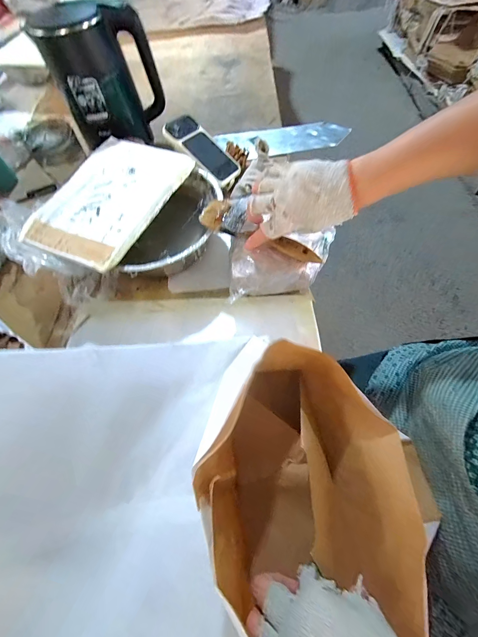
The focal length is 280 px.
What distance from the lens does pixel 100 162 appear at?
479 millimetres

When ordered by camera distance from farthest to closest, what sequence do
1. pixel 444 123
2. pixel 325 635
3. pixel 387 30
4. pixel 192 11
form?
pixel 387 30, pixel 192 11, pixel 444 123, pixel 325 635

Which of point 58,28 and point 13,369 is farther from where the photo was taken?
point 58,28

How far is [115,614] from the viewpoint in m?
0.277

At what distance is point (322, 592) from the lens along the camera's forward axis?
0.215 metres

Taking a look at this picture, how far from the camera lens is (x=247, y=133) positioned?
632mm

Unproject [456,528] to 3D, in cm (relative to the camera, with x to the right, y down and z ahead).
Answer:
(20.5, 19.8, 26.9)

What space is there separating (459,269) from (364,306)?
1.486 ft

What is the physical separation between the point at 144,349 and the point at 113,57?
0.551 meters

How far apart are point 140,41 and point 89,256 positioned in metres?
0.428

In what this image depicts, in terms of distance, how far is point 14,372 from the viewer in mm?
300

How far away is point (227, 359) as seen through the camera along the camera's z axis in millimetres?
377

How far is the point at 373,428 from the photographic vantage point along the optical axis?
0.928 feet

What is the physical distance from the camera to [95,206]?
17.22 inches

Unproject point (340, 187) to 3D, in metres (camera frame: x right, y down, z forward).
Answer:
(0.113, -0.146, 0.313)

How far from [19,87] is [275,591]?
1222mm

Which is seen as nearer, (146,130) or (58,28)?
(58,28)

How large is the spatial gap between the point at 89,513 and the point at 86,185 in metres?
0.463

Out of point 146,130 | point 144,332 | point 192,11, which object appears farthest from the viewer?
point 192,11

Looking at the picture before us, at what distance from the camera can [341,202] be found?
1.036 ft

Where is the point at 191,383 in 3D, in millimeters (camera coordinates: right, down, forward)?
(-61, 83, 360)

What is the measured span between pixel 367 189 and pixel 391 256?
111.2 centimetres
